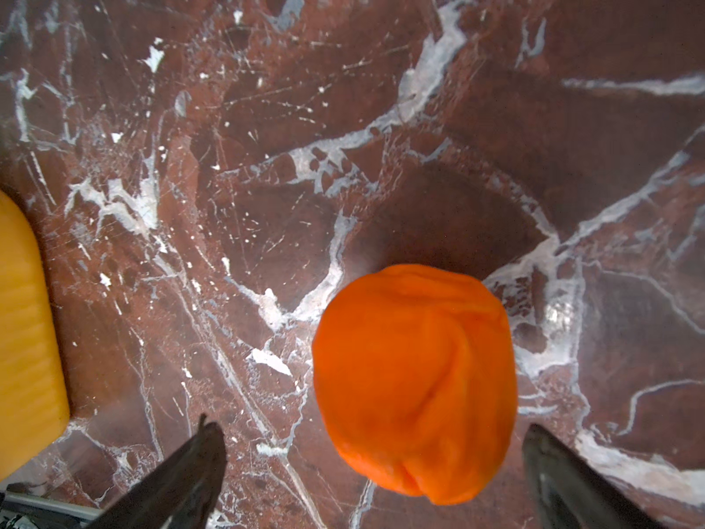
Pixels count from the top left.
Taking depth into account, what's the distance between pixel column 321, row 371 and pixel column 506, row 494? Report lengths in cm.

13.0 cm

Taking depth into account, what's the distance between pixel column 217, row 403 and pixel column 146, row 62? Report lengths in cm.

19.1 cm

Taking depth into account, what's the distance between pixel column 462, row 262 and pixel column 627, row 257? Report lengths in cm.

5.8 cm

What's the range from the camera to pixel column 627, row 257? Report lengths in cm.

10.3 cm

